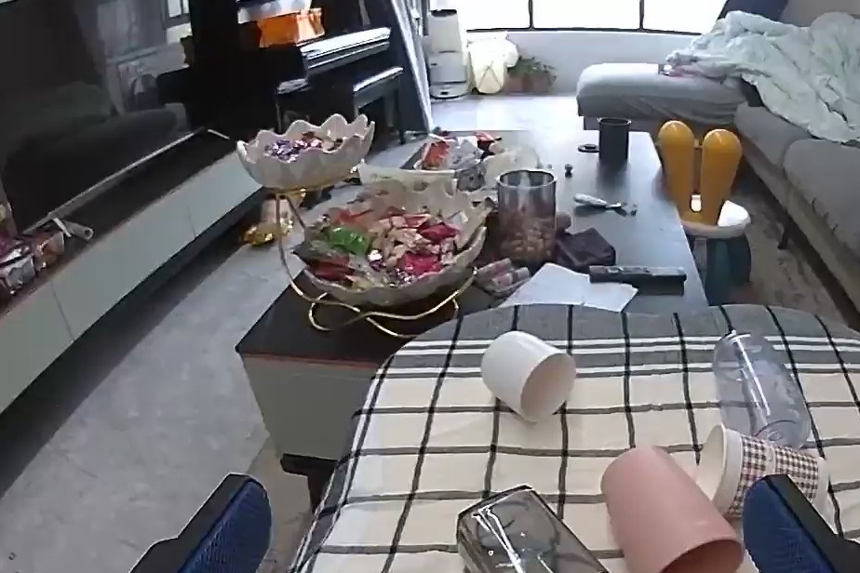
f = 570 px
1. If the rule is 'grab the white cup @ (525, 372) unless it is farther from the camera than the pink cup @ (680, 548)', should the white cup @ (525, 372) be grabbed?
No
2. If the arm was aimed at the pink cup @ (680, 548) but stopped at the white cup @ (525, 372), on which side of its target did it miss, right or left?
Left
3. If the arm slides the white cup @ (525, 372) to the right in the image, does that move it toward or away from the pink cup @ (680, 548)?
Toward
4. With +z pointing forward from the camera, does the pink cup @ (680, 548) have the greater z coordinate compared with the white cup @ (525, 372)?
No
